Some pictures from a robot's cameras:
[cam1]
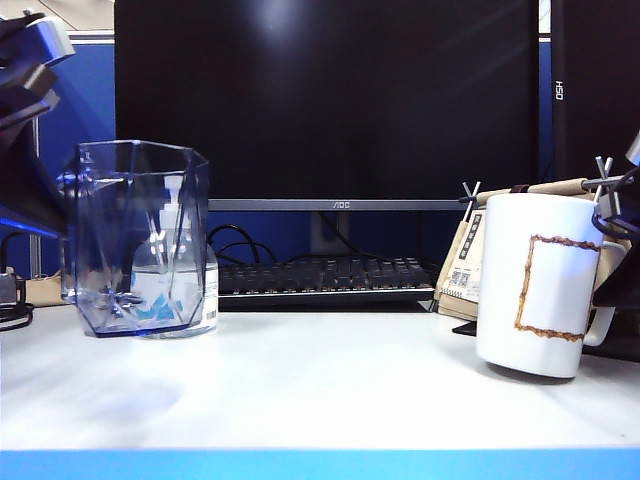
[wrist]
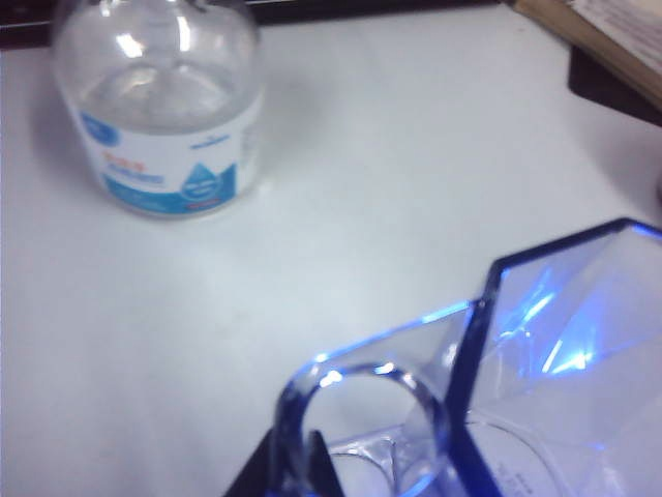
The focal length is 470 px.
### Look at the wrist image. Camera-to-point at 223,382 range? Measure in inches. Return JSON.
{"estimate_in": 8.1}

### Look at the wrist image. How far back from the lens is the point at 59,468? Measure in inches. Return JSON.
{"estimate_in": 7.1}

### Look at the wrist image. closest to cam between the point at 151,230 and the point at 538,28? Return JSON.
{"estimate": "point at 151,230"}

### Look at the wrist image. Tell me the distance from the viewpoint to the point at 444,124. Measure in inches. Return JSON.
{"estimate_in": 12.3}

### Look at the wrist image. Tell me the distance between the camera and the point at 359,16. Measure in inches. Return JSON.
{"estimate_in": 13.8}

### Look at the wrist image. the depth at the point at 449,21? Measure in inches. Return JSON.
{"estimate_in": 14.5}

